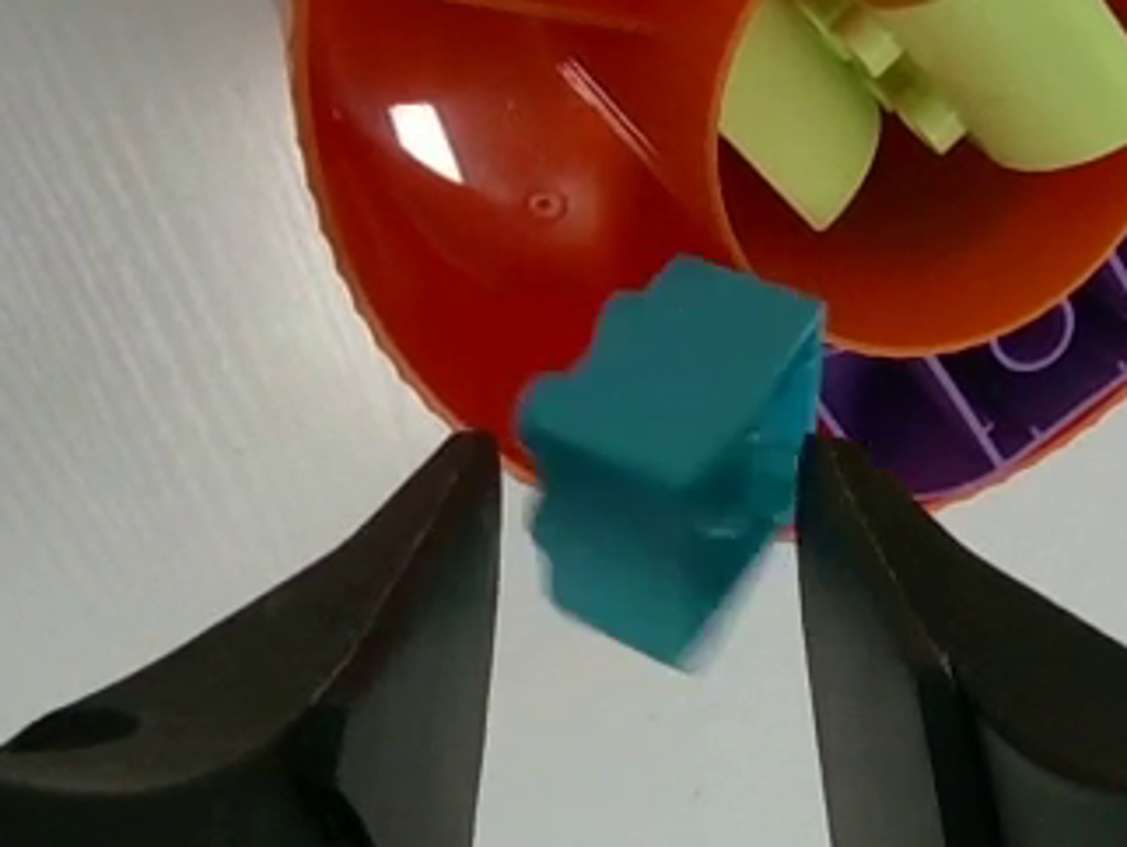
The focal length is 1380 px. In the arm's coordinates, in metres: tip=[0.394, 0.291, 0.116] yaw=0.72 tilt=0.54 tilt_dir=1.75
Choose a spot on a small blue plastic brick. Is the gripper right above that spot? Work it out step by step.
Small blue plastic brick: at (666, 439)
Where the gripper would land: (646, 462)
Error right in the image ≈ -0.001 m
Error up in the image ≈ 0.009 m
Image right, in the arm's axes = (cos(yaw), sin(yaw)) = (cos(0.72), sin(0.72)) = (0.752, 0.659)
Image up, in the arm's axes = (-sin(yaw), cos(yaw)) = (-0.659, 0.752)
Move = error right · image right + error up · image up = -0.001 · (0.752, 0.659) + 0.009 · (-0.659, 0.752) = (-0.007, 0.006) m
New position = tip + move = (0.394, 0.291) + (-0.007, 0.006) = (0.387, 0.297) m
Length of the move = √((-0.007)² + 0.006²) = 0.009 m
Lined up (within 0.02 m)? 0.009 < 0.02, so yes
